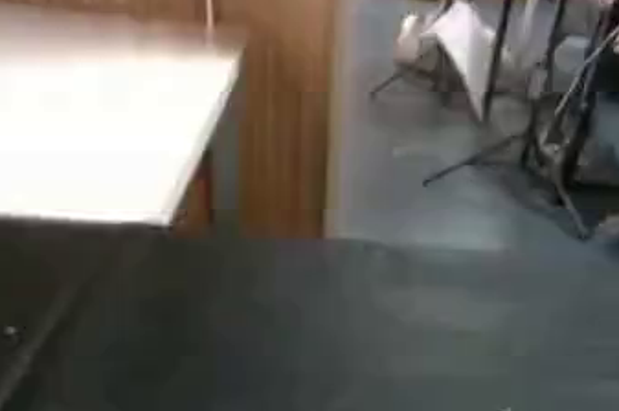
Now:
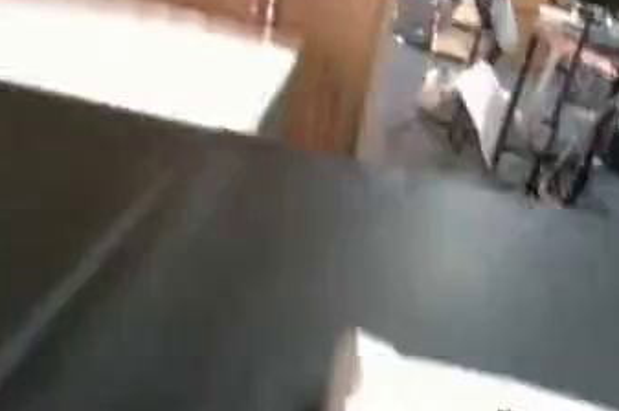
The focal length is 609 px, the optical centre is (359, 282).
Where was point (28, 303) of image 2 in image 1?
out of view
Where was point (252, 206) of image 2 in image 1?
[168, 378]
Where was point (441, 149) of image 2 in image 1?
[427, 102]
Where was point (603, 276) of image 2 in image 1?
out of view
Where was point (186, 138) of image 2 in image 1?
[77, 252]
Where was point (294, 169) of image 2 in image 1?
[234, 278]
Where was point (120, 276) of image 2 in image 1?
out of view
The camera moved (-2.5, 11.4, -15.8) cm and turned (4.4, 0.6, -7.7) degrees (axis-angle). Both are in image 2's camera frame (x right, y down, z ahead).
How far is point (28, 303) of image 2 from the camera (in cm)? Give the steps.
Match in image 1: out of view, so can't triangulate
Estimated depth ≈ 30.6 cm
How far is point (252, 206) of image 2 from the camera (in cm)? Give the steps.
Match in image 1: (168, 378)
Lens distortion: small
Corrected for the turn = (168, 378) rotated by (-4.4, -0.6, 7.7) degrees = (144, 399)
Disparity in y = 399 − 206 = 193 px
Pixels from centre = 399 − 282 = 117 px
Depth = (focal length × move down − pixels from centre × move ahead) ÷ disparity = (609 × 11.4 − 117 × (-15.8)) ÷ 193 = (6942.6 − (-1848.6)) ÷ 193 = 8791.2 ÷ 193 = 45.6 cm
